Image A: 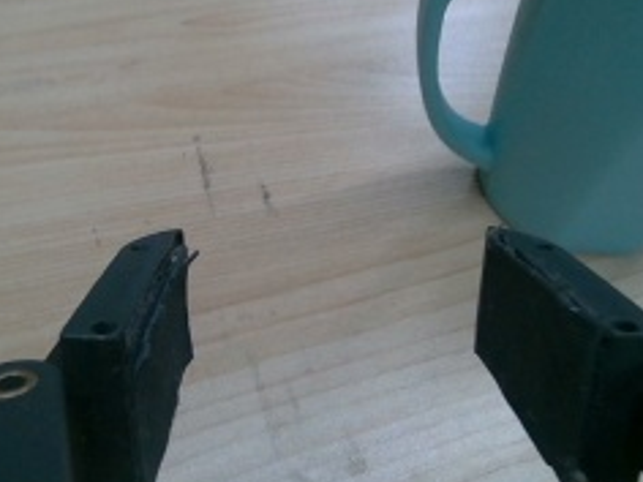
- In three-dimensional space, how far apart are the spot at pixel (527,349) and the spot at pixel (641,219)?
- Approx. 13.4 centimetres.
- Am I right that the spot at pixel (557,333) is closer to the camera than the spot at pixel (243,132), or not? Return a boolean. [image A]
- True
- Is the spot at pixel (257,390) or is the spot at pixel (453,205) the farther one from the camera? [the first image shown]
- The spot at pixel (453,205).
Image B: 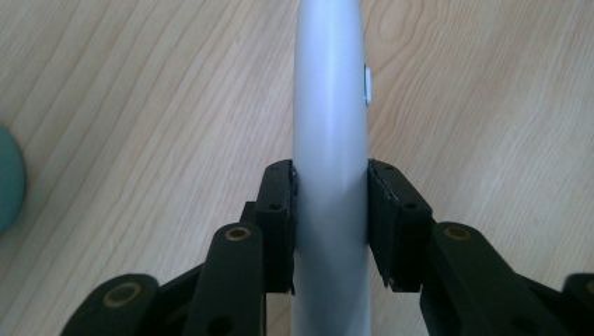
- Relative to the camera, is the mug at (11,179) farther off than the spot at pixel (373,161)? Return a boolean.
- True
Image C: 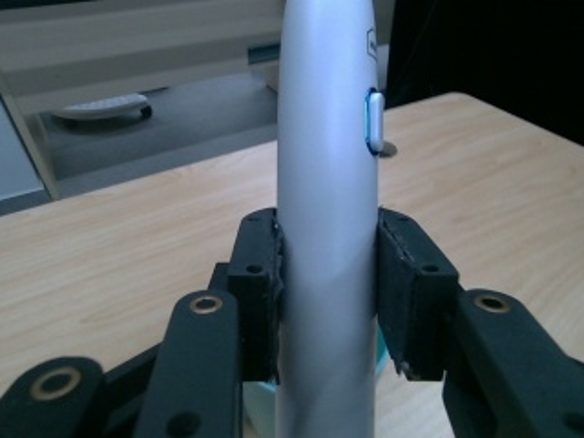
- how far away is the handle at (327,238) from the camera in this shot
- Approx. 9.0 centimetres.
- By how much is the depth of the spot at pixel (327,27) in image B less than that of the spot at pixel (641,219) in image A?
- 11.0 centimetres.
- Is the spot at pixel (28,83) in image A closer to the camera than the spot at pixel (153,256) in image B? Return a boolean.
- False
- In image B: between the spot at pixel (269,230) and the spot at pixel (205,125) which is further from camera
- The spot at pixel (205,125).
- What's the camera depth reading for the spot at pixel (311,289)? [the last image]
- Approx. 9.0 centimetres.
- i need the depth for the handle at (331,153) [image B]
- Approx. 8.9 centimetres.
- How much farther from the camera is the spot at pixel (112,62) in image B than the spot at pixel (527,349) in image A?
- 4.3 centimetres.
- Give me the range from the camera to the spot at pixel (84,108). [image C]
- Approx. 184.9 centimetres.
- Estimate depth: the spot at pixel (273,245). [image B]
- Approx. 7.5 centimetres.
